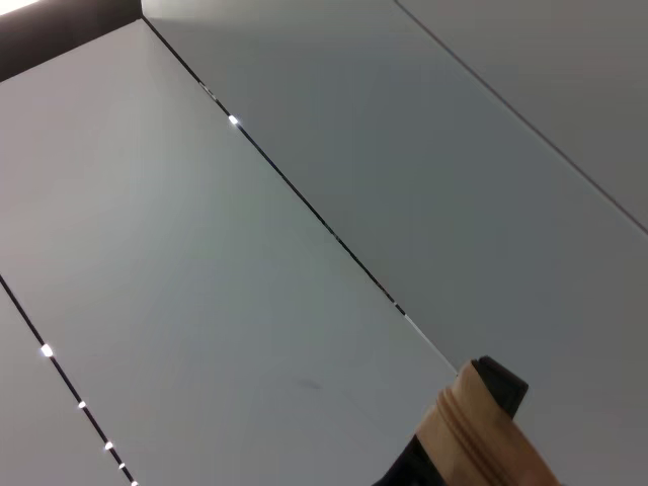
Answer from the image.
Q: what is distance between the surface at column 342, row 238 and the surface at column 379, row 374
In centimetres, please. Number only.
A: 19.6
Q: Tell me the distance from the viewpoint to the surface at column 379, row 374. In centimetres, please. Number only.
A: 81.5
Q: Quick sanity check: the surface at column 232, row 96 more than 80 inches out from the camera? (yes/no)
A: No.
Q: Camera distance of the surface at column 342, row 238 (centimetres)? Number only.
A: 87.3
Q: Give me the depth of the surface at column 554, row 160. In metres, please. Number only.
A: 0.513
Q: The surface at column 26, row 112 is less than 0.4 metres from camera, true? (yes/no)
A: No.
